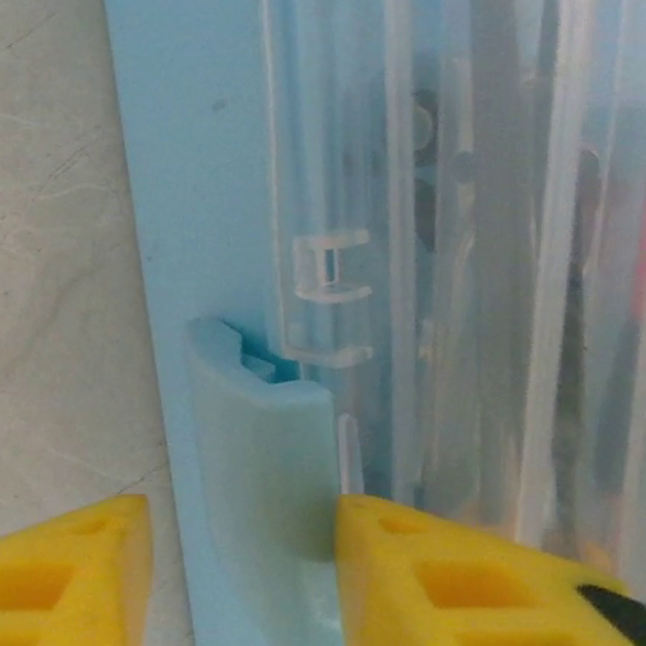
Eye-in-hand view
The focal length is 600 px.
**How far is the blue side latch from the end of the gripper fingers?**
roughly 0.5 centimetres

